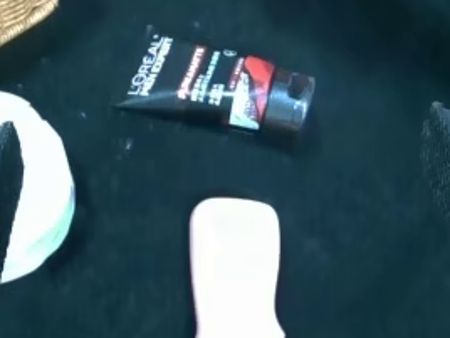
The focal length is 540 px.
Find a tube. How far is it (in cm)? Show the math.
Pixel: (215, 86)
Edges: (138, 68), (307, 115)
Size in the image = √((307 − 138)² + (115 − 68)²) = 175 px
Physical size ≈ 11.9 cm
Distance from the camera = focal length × physical size / size in the image = 540 × 11.9 / 175 = 36.7 cm
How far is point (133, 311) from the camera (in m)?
0.31
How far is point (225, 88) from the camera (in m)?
0.35
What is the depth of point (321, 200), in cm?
37.4
